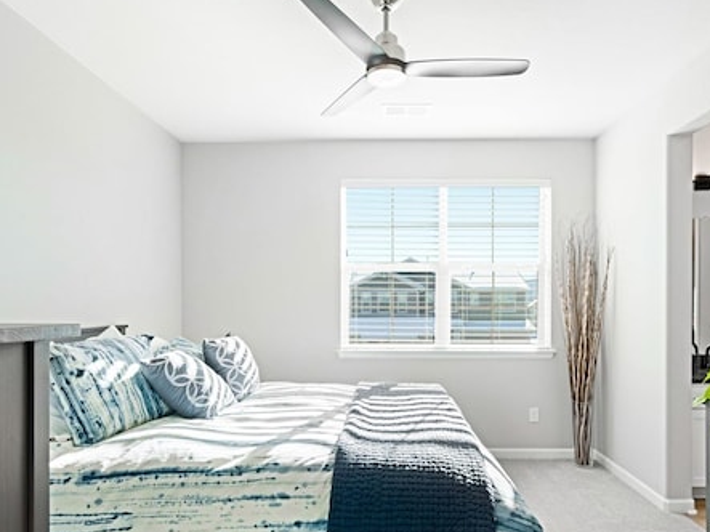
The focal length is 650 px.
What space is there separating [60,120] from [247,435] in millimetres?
1918

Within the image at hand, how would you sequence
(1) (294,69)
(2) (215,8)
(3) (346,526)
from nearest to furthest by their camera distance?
(3) (346,526) < (2) (215,8) < (1) (294,69)

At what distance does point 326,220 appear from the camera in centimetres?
523

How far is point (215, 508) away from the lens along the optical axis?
2087 mm

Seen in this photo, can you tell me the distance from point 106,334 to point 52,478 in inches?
66.8

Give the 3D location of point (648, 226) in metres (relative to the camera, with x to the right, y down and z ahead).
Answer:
(1.85, -0.25, 4.01)

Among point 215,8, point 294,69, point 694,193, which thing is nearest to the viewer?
point 215,8

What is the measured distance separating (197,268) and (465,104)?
97.5 inches

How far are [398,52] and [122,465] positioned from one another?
189cm

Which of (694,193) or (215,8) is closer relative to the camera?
(215,8)

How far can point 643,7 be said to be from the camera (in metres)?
2.82

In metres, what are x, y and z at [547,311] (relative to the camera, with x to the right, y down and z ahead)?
(1.55, 0.37, 5.13)

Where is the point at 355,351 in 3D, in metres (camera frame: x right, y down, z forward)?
(0.00, 0.69, 5.14)

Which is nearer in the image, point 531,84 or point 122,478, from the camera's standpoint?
point 122,478

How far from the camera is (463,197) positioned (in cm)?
524

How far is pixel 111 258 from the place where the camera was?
3.94m

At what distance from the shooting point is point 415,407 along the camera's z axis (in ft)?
10.2

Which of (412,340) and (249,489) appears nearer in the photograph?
(249,489)

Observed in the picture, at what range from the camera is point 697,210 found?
4.48m

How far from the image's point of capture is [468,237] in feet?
17.2

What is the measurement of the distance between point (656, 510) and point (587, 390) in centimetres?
119

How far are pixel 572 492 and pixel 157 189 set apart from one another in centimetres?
354

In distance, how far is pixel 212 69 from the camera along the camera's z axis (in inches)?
144
